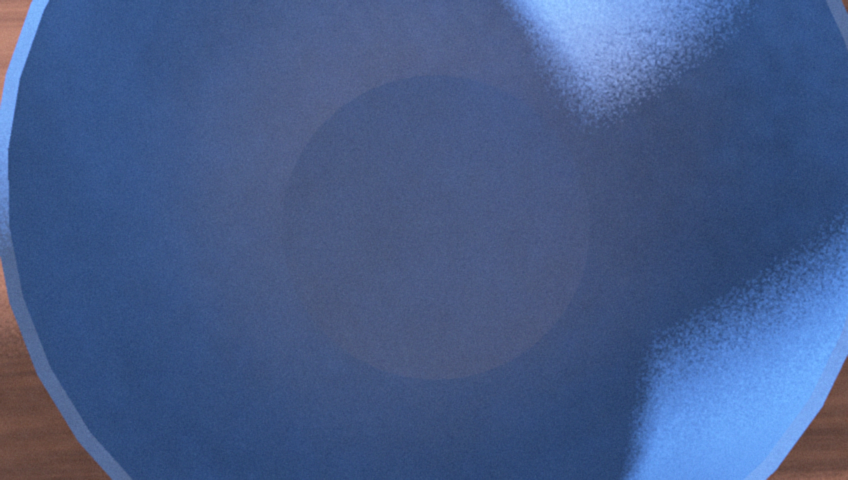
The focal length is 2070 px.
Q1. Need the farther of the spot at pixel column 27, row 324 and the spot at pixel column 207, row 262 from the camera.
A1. spot at pixel column 207, row 262

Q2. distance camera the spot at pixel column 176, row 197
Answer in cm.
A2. 48.8

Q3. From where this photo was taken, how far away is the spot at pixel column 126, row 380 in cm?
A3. 45.6

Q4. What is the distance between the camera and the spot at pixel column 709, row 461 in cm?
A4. 44.5

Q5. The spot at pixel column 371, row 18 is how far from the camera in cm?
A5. 50.3

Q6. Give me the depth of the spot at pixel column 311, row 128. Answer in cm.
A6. 50.4

